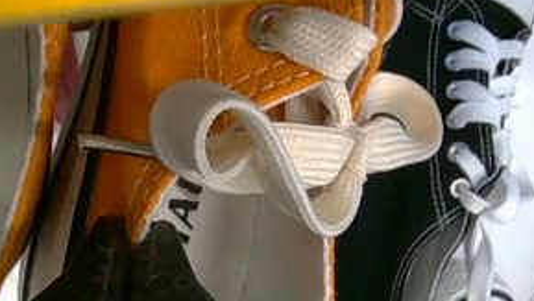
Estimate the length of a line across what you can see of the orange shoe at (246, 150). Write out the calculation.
True size ≈ 5.7 cm
Edges: (81, 106), (363, 182)
Size in the image = √((363 − 81)² + (182 − 106)²) = 292 px
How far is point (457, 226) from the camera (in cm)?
34.6
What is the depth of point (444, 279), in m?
0.355
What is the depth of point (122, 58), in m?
0.139
